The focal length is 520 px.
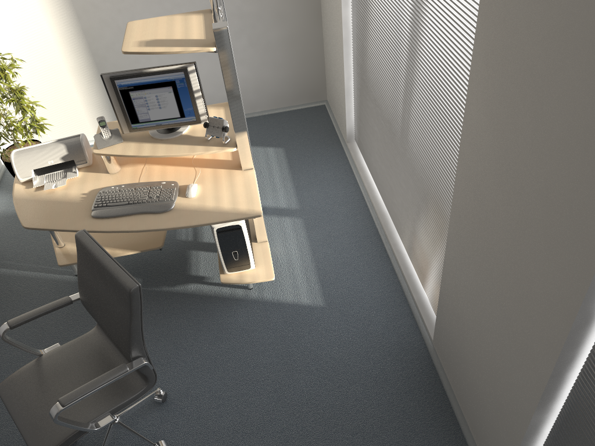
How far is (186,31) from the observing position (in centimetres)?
267

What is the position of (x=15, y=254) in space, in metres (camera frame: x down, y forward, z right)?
(0.23, 3.75, -2.05)

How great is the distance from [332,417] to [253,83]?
3.11 meters

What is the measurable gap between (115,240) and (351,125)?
2.03m

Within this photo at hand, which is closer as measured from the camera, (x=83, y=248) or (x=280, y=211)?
(x=83, y=248)

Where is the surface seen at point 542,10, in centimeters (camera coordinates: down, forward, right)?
(-53, 129, 61)

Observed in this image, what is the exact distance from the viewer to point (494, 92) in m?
1.61

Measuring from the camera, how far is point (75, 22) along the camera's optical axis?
13.4ft

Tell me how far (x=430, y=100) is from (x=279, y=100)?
2660mm

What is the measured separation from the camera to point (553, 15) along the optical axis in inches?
49.1

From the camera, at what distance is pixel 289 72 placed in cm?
465

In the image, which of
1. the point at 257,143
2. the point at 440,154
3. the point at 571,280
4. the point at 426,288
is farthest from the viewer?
the point at 257,143

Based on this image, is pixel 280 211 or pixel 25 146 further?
pixel 25 146

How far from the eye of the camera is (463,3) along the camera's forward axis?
185cm

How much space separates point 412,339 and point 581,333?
4.90 feet

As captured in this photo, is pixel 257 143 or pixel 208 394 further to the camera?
pixel 257 143

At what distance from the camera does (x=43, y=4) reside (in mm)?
3958

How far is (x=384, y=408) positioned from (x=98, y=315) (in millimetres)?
1462

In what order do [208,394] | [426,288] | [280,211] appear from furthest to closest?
[280,211]
[426,288]
[208,394]

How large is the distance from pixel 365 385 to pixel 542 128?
5.77ft

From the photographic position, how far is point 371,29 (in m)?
3.13

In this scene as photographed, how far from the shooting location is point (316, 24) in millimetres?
4405

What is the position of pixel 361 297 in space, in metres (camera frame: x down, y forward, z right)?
(0.46, 3.15, 0.39)
